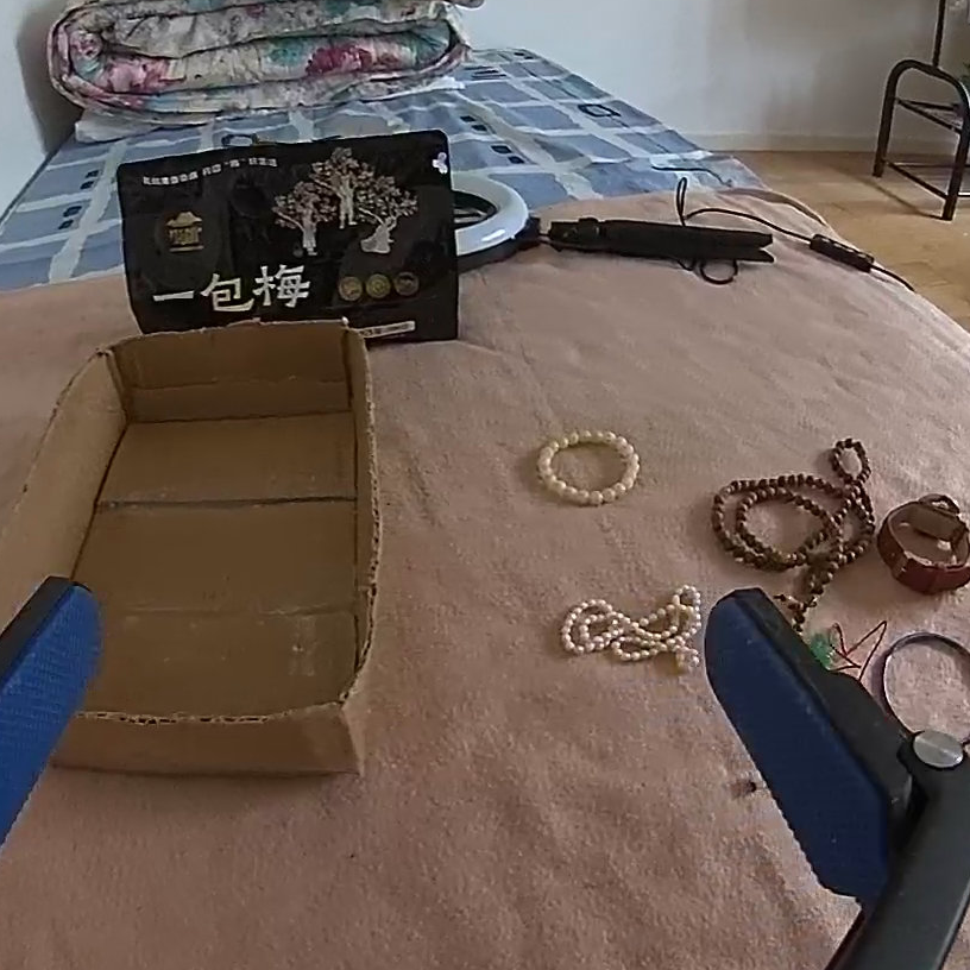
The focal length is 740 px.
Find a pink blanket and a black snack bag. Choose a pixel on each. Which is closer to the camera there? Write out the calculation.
Pink blanket: pixel (554, 920), depth ≈ 21.1 cm
Black snack bag: pixel (329, 228), depth ≈ 50.1 cm
Depths: 21.1 < 50.1
Answer: pink blanket
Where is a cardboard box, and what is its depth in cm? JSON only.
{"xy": [203, 485], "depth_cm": 41.1}
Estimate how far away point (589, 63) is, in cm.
171.8
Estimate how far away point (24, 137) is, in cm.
103.5
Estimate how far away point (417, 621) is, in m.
0.33
